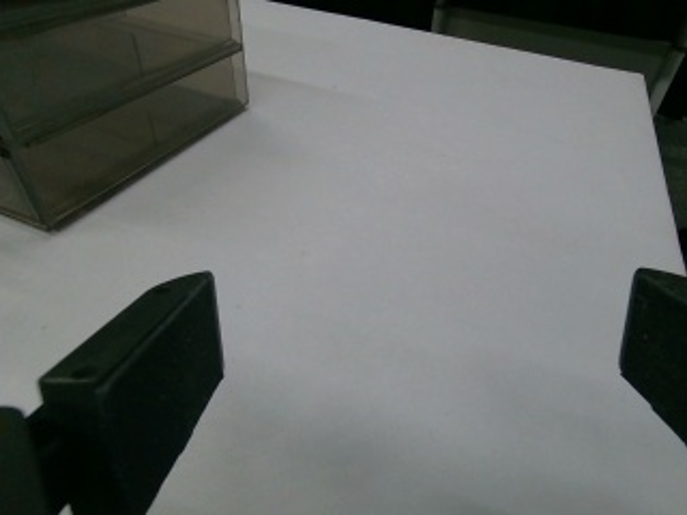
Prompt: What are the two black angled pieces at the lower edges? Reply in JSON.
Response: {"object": "gripper fingers"}

Prompt: Quick one: depth of the surface at (269, 277)? No need to be exact. Use a full sentence.
Response: From the lens, the surface at (269, 277) is about 174 mm away.

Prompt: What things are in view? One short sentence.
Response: A smoky see-through tiered box sits on a white tabletop, with two dark gripper fingers in the foreground.

Prompt: For this image, is the camera closer to the surface at (366, 372) or not, when compared with the surface at (162, 224)? True or false?
Response: true

Prompt: Determine whether the surface at (181, 28) or the surface at (303, 129) is closer to the camera. Use a full sentence.
Response: Measured from the camera, the closer of the surface at (181, 28) and the surface at (303, 129) is the surface at (181, 28).

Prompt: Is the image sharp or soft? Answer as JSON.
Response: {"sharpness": "soft"}

Prompt: The surface at (262, 101) vs the box at (78, 97): is the first one farther from the camera? True or false?
Response: true

